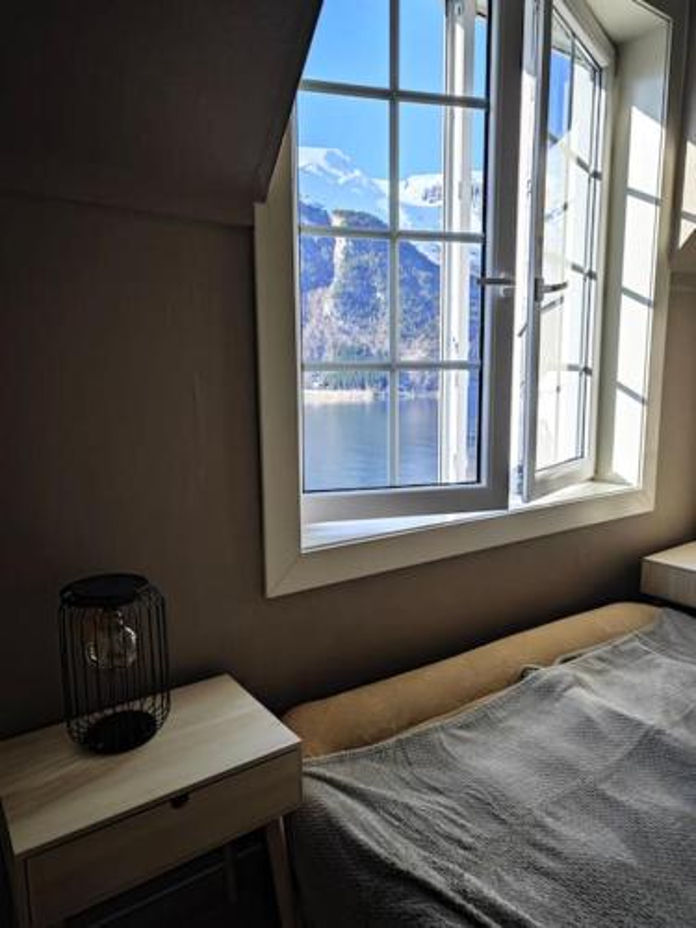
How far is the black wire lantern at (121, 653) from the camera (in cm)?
106.1
